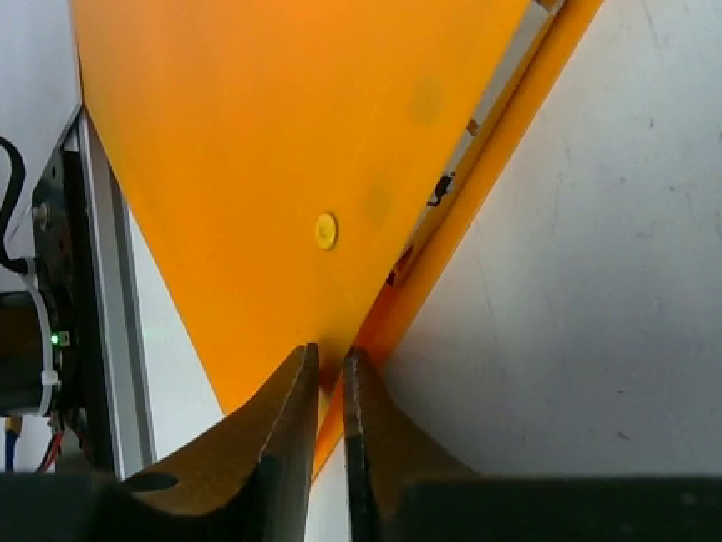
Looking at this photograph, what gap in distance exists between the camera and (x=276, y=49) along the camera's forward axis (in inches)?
6.57

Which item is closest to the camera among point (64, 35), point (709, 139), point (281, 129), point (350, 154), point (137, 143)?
point (709, 139)

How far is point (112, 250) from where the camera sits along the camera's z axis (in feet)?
0.976

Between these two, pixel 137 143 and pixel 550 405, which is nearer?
pixel 550 405

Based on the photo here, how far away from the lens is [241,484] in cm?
7.5

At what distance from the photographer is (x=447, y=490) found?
3.6 cm

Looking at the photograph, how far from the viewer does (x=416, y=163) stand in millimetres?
123

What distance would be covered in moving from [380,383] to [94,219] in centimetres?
23.6

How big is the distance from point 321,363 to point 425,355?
0.029m

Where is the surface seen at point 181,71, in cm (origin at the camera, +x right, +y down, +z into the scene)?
(-6.0, -6.6, 21.8)

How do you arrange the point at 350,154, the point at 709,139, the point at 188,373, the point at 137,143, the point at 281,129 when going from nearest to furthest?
1. the point at 709,139
2. the point at 350,154
3. the point at 281,129
4. the point at 188,373
5. the point at 137,143

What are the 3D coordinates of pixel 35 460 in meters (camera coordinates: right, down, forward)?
(-0.209, 0.122, 0.414)

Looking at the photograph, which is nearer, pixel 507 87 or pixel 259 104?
pixel 507 87

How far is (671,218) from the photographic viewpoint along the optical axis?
0.094 meters

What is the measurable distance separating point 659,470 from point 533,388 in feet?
0.079

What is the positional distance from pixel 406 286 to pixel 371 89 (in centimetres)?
4.1

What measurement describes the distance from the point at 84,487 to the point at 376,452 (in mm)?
52

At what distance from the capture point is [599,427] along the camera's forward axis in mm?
103

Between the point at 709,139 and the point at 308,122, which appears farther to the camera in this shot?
the point at 308,122

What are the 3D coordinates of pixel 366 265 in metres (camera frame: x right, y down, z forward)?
(0.001, -0.001, 0.136)

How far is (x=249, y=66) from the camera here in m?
0.179

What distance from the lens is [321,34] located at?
0.489ft

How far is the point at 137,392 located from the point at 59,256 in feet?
0.336
